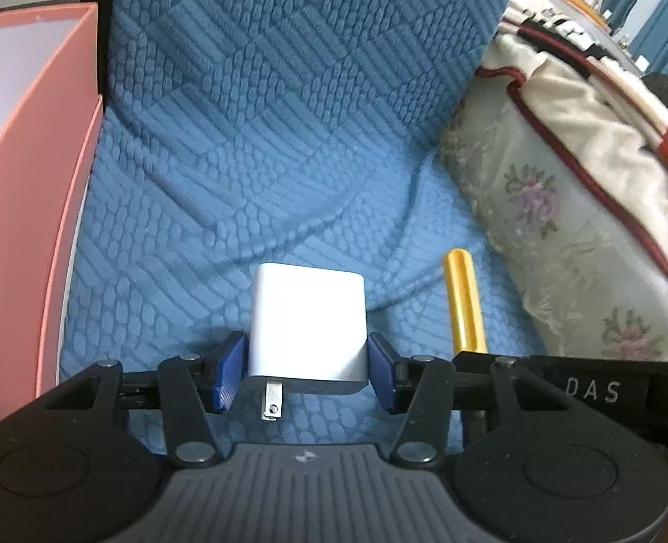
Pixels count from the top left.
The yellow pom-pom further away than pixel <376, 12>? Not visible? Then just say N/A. N/A
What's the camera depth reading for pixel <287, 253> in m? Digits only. 0.272
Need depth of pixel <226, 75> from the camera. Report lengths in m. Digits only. 0.288
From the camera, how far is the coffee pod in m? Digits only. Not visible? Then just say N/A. N/A
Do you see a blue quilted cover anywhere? yes
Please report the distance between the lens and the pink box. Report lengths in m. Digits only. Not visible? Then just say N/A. 0.134
